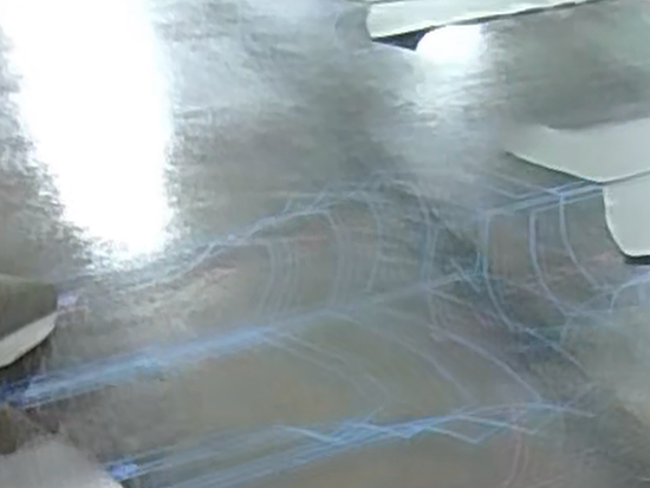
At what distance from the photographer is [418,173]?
81.8 cm

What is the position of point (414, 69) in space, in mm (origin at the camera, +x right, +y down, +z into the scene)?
(95, -183, 985)

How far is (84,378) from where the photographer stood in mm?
616

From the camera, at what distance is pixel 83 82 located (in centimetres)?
152.8

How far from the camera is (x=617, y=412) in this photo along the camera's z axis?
0.561 metres

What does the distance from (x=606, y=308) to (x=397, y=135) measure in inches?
11.83

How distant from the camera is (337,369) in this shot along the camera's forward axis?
61.6 centimetres

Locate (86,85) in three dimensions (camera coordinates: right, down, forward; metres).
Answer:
(-0.366, -0.244, 1.528)

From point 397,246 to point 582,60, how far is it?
39.5cm

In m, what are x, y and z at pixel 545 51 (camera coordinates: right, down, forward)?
(0.244, -0.212, 1.017)

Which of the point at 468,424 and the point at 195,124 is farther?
the point at 195,124

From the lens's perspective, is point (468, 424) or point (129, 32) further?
point (129, 32)

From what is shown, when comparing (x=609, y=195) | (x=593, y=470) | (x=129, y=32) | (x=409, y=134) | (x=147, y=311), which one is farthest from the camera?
(x=129, y=32)

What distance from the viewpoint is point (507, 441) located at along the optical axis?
54.6 cm

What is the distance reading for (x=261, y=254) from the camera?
72.2cm

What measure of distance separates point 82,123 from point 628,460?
1229 mm

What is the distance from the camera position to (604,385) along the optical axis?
1.905ft

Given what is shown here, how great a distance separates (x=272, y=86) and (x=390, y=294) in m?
0.356

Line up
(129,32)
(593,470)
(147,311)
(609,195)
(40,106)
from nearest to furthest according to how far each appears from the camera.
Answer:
1. (593,470)
2. (147,311)
3. (609,195)
4. (129,32)
5. (40,106)

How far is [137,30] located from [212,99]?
1.733 feet

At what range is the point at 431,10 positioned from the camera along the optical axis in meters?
1.096

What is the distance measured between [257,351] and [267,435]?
8.3cm

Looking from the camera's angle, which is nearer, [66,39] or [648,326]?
[648,326]
